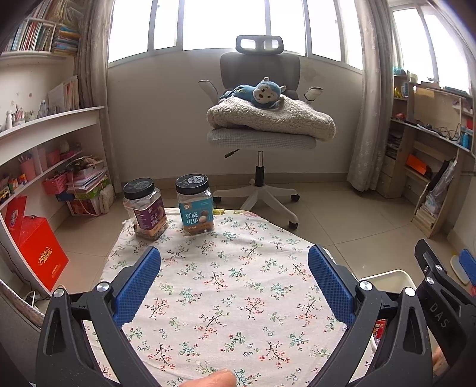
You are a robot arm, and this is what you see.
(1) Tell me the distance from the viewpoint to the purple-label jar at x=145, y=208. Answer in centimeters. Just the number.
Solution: 45.1
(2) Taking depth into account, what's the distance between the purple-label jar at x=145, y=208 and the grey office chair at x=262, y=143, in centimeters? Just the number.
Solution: 49.3
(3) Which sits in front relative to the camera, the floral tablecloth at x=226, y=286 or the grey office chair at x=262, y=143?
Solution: floral tablecloth
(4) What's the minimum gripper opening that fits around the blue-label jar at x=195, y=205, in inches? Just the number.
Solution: 3.7
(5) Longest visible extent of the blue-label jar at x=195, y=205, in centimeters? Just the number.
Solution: 17.6
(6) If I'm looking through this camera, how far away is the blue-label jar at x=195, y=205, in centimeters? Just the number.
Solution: 48.7
